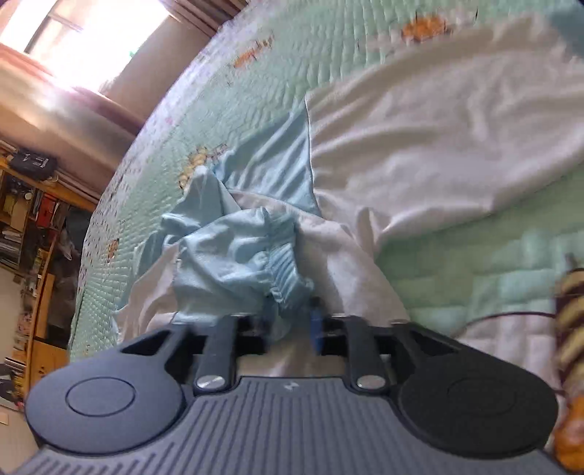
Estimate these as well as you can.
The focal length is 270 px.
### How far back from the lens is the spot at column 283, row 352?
13.2cm

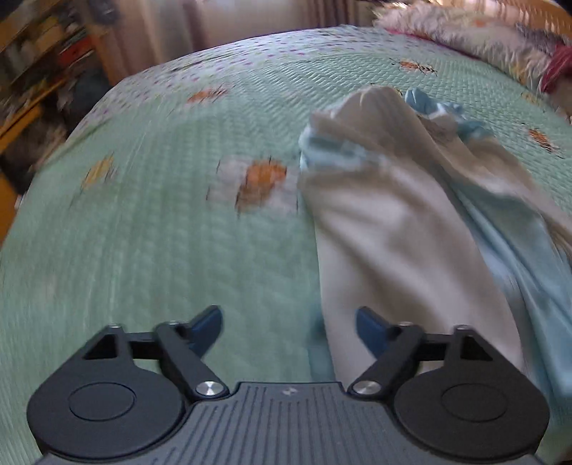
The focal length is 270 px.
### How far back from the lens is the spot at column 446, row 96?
44.5cm

